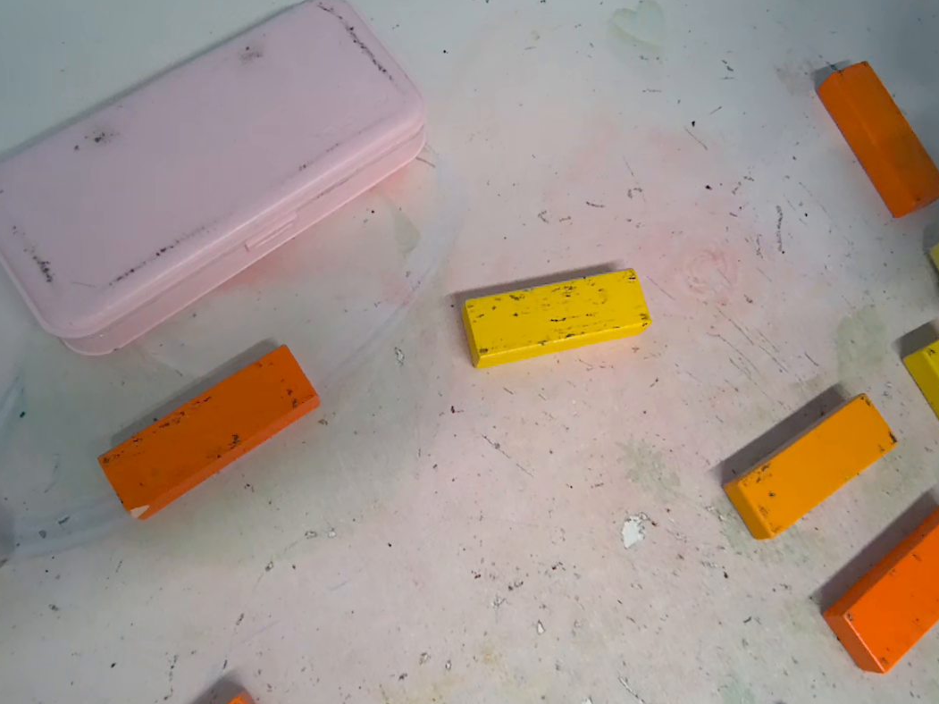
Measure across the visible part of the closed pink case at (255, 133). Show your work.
Actual size ~ 19.3 cm
Edge pixels: (13, 282), (388, 52)
Size in pixels = sqrt((388 - 13)**2 + (282 - 52)**2) = 440 px
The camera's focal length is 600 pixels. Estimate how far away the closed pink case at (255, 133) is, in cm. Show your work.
Distance from the camera = focal length * actual size / size in pixels = 600 * 19.3 / 440 = 26.3 cm
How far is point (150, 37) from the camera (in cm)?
32.0
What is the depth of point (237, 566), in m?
0.257
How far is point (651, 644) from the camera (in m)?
0.269
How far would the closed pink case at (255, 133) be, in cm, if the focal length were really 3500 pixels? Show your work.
Distance from the camera = focal length * actual size / size in pixels = 3500 * 19.3 / 440 = 153.5 cm
